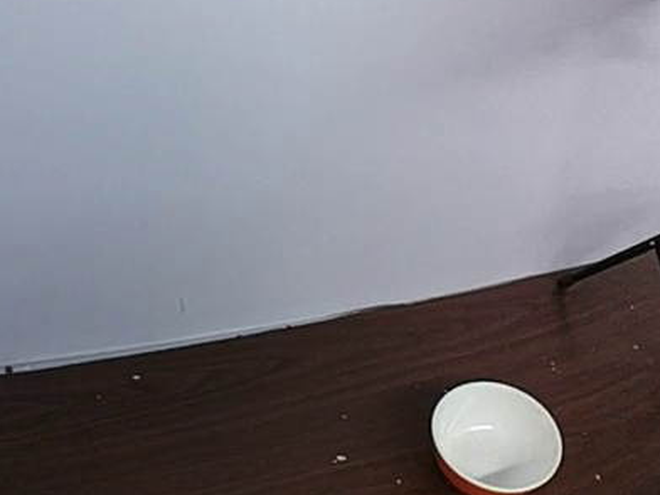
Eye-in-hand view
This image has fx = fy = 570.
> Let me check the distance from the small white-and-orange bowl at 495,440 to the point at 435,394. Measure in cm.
8.7
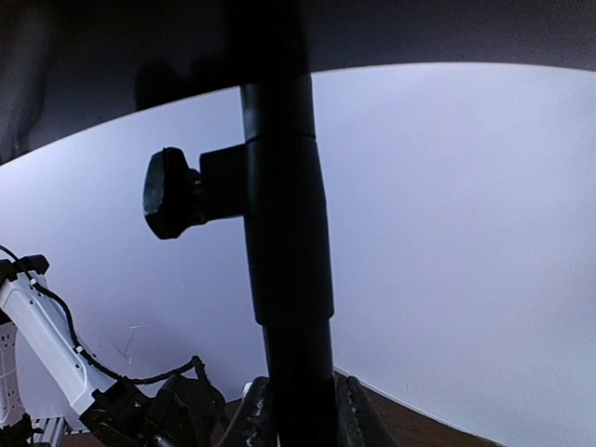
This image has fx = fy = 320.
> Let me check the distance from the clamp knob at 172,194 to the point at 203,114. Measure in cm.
72.1
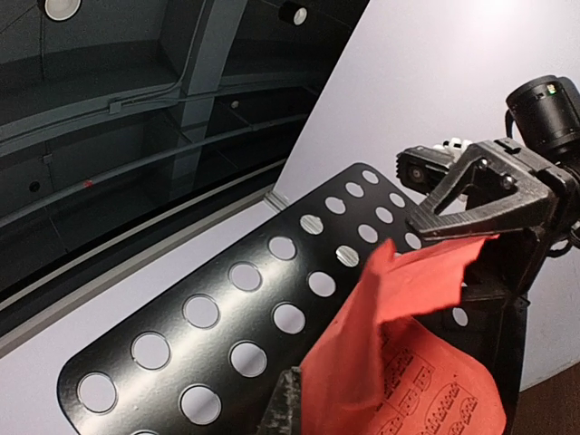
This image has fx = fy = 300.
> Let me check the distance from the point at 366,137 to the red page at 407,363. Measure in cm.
54.8
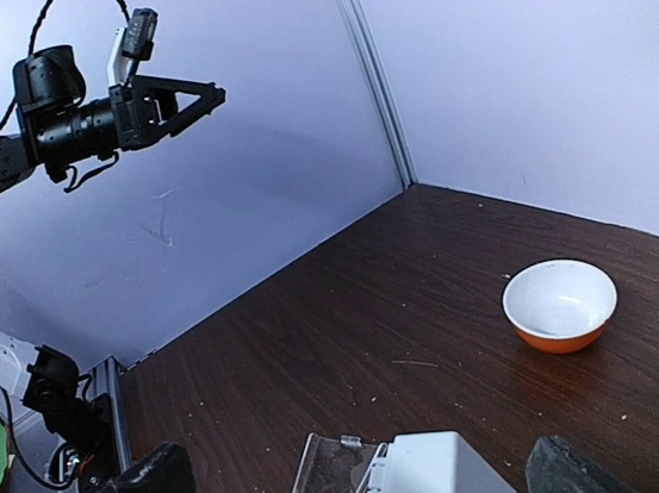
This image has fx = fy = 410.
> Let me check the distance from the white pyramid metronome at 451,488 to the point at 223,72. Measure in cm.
70.2
